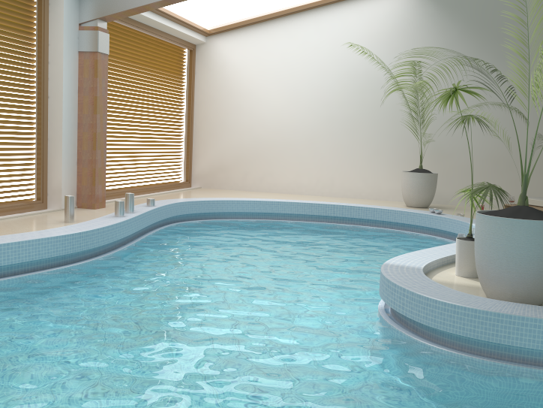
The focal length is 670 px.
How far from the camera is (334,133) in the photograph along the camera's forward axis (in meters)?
13.5

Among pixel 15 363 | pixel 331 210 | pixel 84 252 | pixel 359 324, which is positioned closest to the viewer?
pixel 15 363

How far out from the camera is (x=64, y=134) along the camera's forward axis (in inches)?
361

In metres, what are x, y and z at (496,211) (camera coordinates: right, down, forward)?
(1.69, 0.06, 4.95)

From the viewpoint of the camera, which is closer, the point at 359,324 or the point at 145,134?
the point at 359,324

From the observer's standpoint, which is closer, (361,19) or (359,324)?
(359,324)

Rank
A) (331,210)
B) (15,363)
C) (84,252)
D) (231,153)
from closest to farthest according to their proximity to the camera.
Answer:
(15,363), (84,252), (331,210), (231,153)

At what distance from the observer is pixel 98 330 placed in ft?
15.1

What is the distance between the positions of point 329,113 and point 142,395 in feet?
34.8

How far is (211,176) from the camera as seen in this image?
1428cm

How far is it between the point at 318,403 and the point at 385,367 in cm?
76

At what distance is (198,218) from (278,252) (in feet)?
10.1

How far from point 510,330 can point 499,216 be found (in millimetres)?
956

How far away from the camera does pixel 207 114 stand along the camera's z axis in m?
14.2

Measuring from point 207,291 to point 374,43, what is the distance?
865 cm

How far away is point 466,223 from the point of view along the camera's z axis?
941 centimetres

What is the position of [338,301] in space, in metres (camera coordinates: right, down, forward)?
(0.58, 0.85, 5.75)

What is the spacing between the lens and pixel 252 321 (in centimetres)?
501

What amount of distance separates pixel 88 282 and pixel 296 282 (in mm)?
1941

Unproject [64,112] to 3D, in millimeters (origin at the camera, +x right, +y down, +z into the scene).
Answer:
(-2816, -1246, 9136)

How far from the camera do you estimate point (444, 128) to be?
13.0 metres

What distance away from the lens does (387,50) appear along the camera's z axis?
43.1 feet
